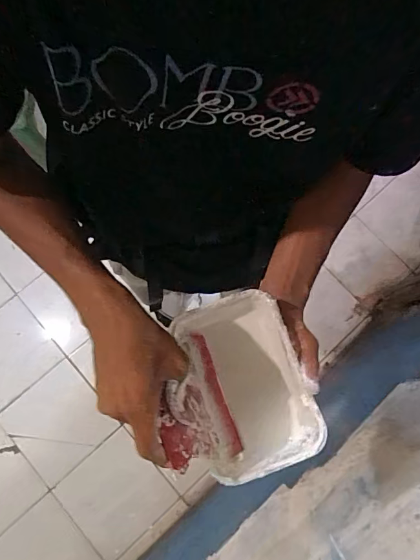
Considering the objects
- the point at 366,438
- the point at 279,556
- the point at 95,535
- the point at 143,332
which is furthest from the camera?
the point at 95,535

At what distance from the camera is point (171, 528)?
1288 mm

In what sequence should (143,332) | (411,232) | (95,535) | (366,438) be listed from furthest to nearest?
(411,232) > (95,535) > (366,438) > (143,332)

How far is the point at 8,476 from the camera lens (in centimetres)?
138.9

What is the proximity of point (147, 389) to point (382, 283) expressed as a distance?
1.418 metres

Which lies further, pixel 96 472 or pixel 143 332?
pixel 96 472

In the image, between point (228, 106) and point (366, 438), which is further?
point (366, 438)

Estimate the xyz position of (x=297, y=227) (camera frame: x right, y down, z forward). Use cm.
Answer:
(10.4, -6.3, 48.1)

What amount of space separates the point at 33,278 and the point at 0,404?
46.6 cm

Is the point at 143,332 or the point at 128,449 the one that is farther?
the point at 128,449

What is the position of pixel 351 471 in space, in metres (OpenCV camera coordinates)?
(0.246, 0.331, 0.696)

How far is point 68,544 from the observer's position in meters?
1.337

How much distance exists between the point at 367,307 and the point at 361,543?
1100 millimetres

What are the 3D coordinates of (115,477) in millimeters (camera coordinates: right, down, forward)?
(-322, 675, 1379)

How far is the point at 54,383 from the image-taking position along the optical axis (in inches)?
56.35

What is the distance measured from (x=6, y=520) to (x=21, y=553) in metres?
0.114

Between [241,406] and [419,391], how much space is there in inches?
17.95

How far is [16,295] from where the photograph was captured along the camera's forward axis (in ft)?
4.943

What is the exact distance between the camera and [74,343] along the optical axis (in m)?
1.483

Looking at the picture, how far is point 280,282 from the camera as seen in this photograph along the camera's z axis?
0.470m

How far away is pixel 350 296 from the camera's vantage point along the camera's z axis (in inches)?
60.94

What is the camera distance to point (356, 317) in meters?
1.509

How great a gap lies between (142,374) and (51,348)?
1.281 meters
